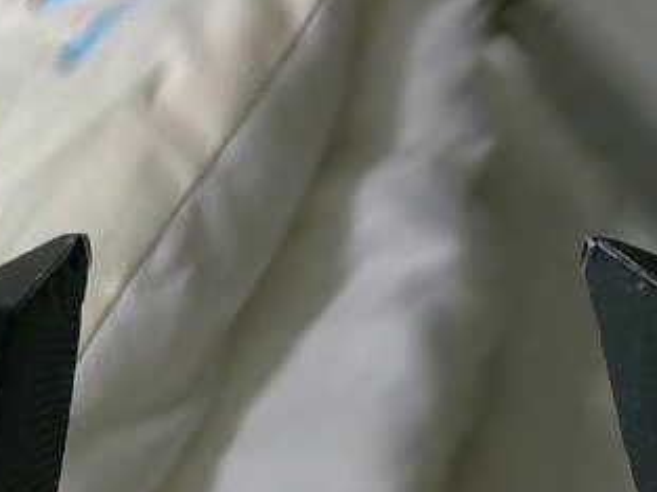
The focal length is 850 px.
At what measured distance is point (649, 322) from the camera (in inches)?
3.95

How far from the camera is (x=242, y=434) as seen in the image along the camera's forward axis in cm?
19.8

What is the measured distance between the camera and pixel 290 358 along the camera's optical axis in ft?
0.692

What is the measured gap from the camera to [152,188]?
0.697 feet

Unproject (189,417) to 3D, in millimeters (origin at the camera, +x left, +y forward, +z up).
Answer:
(32, 198, -39)

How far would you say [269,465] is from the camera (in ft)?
0.632

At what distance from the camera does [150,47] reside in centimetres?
24.8

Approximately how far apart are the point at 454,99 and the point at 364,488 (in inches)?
5.63

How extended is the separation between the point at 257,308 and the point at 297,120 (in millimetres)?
54

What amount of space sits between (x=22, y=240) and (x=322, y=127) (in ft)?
0.297

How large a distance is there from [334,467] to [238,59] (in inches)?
4.48

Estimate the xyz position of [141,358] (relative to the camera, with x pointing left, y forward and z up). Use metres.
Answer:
(0.043, 0.193, -0.025)

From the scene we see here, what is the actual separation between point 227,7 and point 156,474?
136mm

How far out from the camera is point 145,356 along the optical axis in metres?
0.194

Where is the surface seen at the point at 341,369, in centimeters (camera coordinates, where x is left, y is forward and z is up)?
(-0.3, 20.9, -2.9)

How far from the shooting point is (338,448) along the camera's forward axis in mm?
197

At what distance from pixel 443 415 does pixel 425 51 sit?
12.8 cm

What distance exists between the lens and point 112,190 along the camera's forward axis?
212 millimetres
